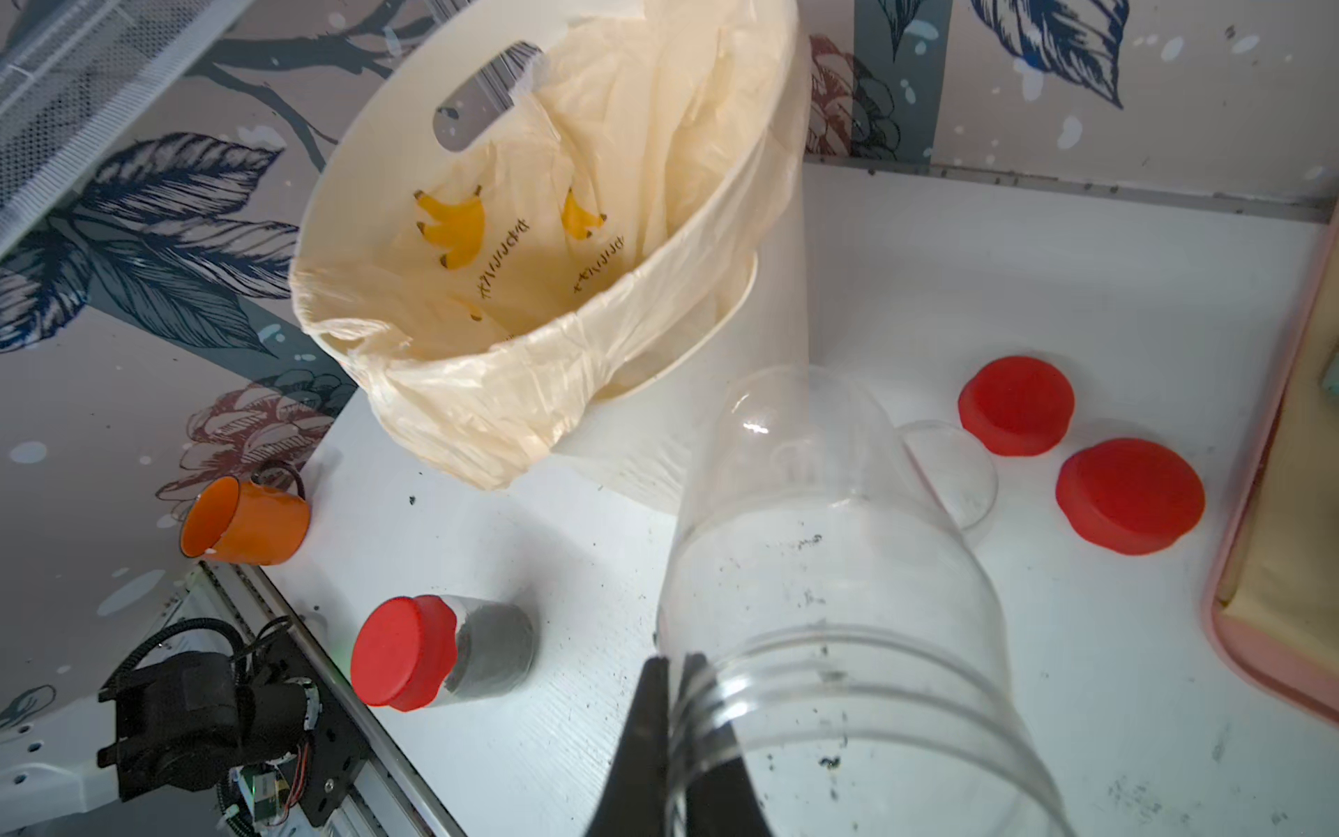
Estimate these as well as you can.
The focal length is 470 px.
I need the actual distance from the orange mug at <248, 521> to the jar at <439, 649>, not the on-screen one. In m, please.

0.377 m

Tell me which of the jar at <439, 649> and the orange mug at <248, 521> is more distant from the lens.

the orange mug

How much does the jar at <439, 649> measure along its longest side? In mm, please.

136 mm

